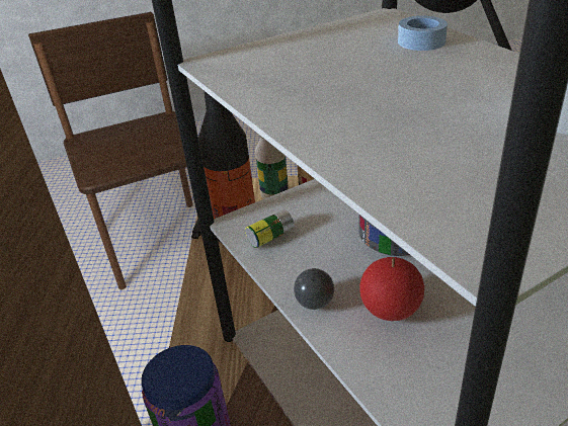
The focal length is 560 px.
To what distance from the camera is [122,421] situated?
4.913 feet

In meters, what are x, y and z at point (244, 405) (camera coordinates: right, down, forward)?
(-0.049, 0.241, 0.713)

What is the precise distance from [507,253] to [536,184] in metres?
0.036

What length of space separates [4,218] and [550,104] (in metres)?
0.988

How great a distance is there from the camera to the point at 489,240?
0.795 ft

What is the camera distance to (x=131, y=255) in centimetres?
231.4

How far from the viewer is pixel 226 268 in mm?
924

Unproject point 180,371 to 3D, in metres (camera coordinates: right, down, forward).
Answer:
(-0.106, 0.164, 0.593)

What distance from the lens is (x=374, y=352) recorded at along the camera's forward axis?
1.655 ft

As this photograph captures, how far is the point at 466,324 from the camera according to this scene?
52.1 centimetres

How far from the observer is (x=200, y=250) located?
3.170 feet

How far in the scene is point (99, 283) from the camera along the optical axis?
219.3cm

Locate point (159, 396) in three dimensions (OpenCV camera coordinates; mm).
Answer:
(-123, 182, 571)

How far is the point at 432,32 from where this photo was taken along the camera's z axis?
1.764 feet
